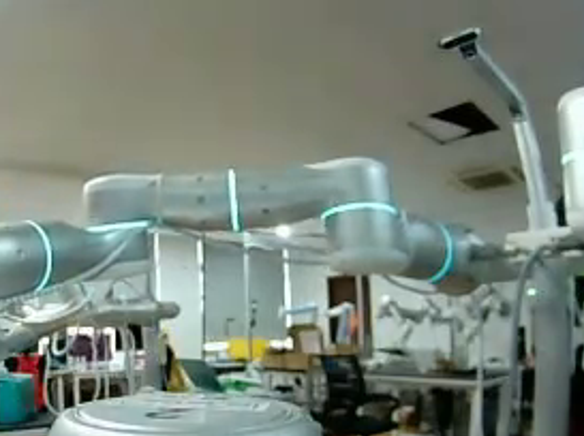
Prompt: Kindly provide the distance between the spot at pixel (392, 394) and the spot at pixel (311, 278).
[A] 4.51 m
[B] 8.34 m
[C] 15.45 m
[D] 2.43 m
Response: D

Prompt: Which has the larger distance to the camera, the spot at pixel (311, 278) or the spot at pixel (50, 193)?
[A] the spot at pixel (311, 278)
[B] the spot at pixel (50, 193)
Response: A

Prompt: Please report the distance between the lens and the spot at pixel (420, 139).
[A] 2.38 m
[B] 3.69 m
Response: B

